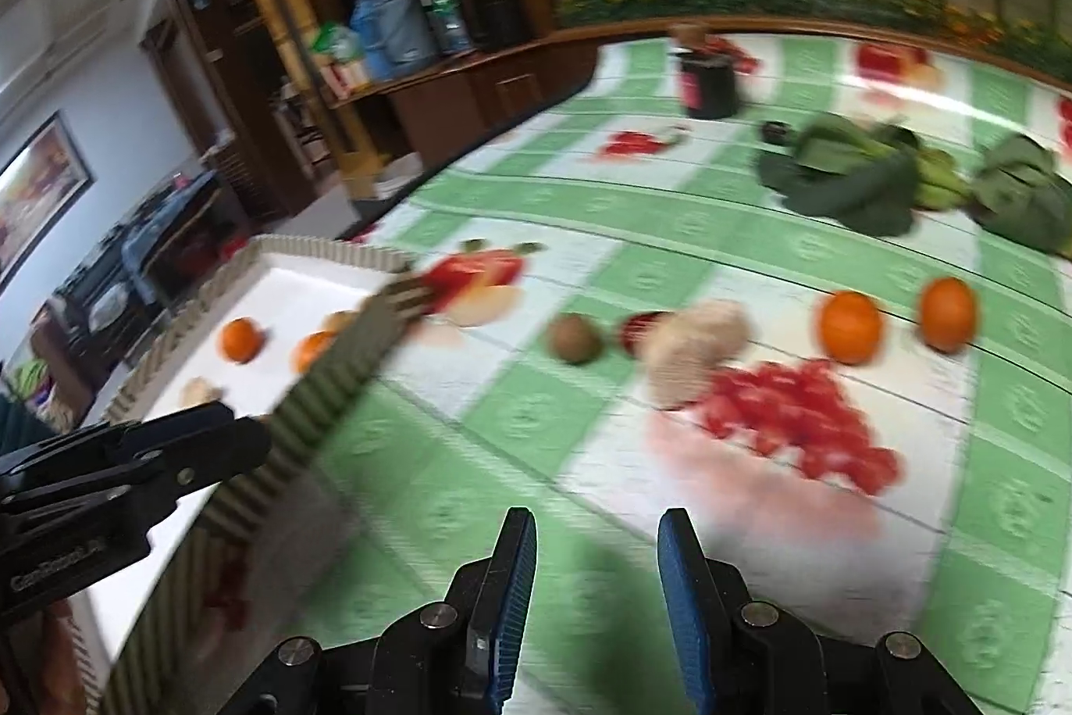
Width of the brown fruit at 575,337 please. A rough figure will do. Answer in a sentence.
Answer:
Measured across, the brown fruit at 575,337 comes to 25 mm.
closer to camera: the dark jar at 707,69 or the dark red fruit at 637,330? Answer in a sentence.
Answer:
Between the dark jar at 707,69 and the dark red fruit at 637,330, the one more in the foreground is the dark red fruit.
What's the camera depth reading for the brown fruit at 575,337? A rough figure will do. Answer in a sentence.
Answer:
The depth of the brown fruit at 575,337 is 201 mm.
